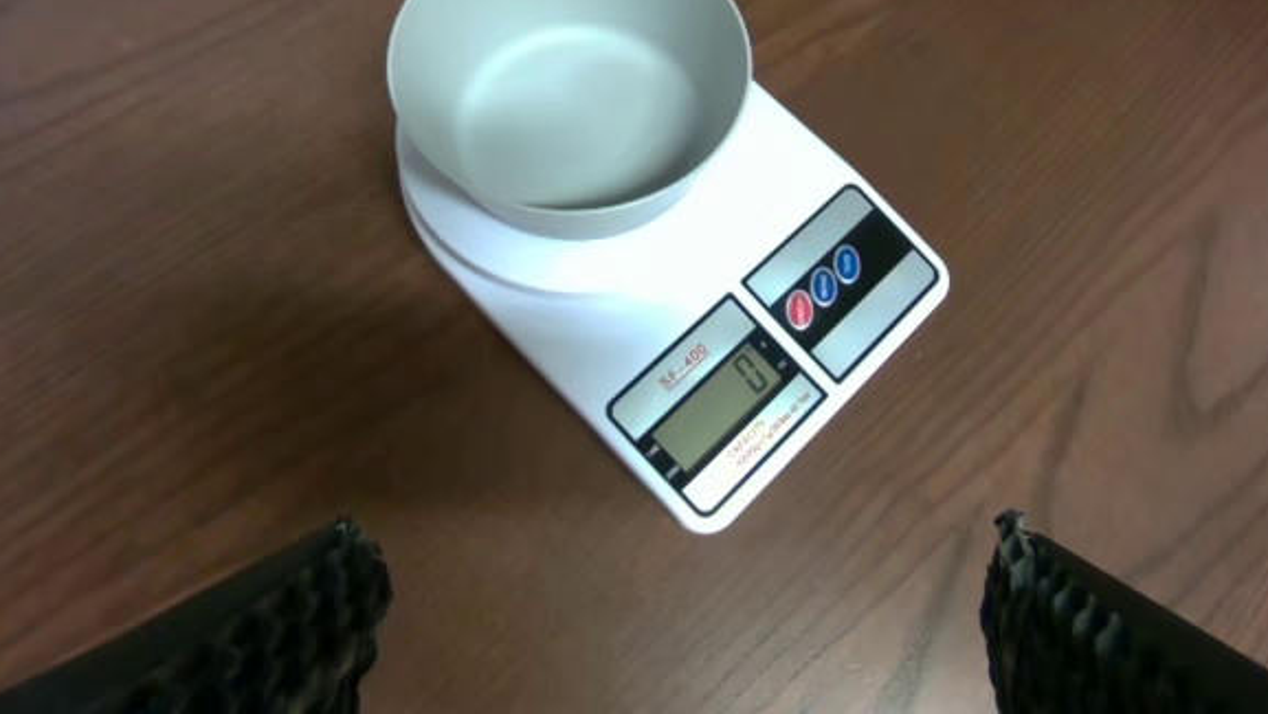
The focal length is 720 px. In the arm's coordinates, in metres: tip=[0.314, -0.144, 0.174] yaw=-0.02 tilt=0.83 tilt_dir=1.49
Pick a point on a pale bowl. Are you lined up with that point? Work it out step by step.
Pale bowl: at (572, 82)
Spot straight below the gripper: (653, 585)
Offset right in the picture ≈ -0.039 m
Offset up in the picture ≈ 0.185 m
Picture right, in the arm's axes = (cos(yaw), sin(yaw)) = (cos(-0.02), sin(-0.02)) = (1.000, -0.020)
Picture up, in the arm's axes = (-sin(yaw), cos(yaw)) = (0.020, 1.000)
Move = offset right * picture right + offset up * picture up = -0.039 * (1.000, -0.020) + 0.185 * (0.020, 1.000) = (-0.035, 0.186) m
Goal = tip + move = (0.314, -0.144) + (-0.035, 0.186) = (0.279, 0.042) m
Length of the move = sqrt((-0.035)^2 + 0.186^2) = 0.189 m
Lined up (within 0.02 m)? 0.189 >= 0.02, so no
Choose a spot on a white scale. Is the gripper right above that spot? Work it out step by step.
White scale: at (829, 374)
Spot straight below the gripper: (653, 585)
Offset right in the picture ≈ 0.065 m
Offset up in the picture ≈ 0.077 m
Picture right, in the arm's axes = (cos(yaw), sin(yaw)) = (cos(-0.02), sin(-0.02)) = (1.000, -0.020)
Picture up, in the arm's axes = (-sin(yaw), cos(yaw)) = (0.020, 1.000)
Move = offset right * picture right + offset up * picture up = 0.065 * (1.000, -0.020) + 0.077 * (0.020, 1.000) = (0.067, 0.076) m
Goal = tip + move = (0.314, -0.144) + (0.067, 0.076) = (0.381, -0.068) m
Length of the move = sqrt(0.067^2 + 0.076^2) = 0.101 m
Lined up (within 0.02 m)? 0.101 >= 0.02, so no
